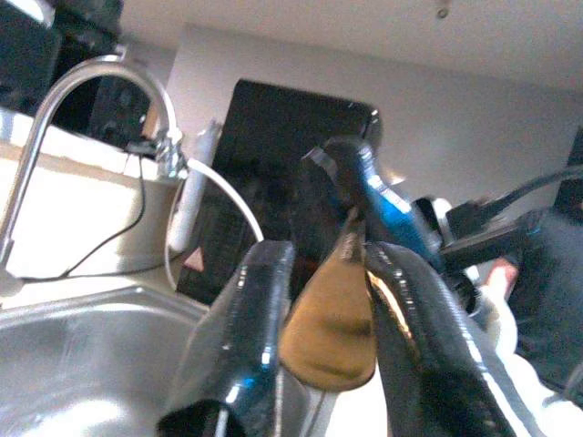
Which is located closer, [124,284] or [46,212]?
[46,212]

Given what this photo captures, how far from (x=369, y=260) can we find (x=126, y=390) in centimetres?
60.5

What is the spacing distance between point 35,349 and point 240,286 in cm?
50.9

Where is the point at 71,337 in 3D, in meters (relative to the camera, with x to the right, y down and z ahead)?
(-0.304, 0.161, 0.500)

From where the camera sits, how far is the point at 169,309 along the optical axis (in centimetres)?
64.9

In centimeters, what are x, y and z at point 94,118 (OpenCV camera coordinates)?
(-33.5, -17.0, 61.3)

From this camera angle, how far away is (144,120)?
0.716 metres

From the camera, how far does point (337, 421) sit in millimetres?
474

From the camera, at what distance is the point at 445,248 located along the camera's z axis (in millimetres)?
199

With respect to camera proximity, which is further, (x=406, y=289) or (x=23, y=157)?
(x=23, y=157)

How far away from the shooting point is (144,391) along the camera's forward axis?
1.871 ft

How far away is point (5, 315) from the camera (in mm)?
453

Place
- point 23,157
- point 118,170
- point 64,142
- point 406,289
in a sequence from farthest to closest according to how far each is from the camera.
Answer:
point 118,170 → point 64,142 → point 23,157 → point 406,289

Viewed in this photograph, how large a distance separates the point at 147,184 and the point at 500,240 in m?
0.664

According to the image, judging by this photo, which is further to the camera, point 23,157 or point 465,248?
point 23,157

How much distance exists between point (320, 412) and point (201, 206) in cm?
40.4

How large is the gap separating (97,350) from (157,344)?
8.5cm

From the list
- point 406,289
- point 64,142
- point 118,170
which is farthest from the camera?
point 118,170

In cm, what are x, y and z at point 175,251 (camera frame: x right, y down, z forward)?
(-22.6, 6.1, 70.2)

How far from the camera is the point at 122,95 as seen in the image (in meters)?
0.656

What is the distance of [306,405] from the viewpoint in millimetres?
496

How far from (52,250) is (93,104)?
0.813ft

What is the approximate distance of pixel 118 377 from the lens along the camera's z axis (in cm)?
56.0
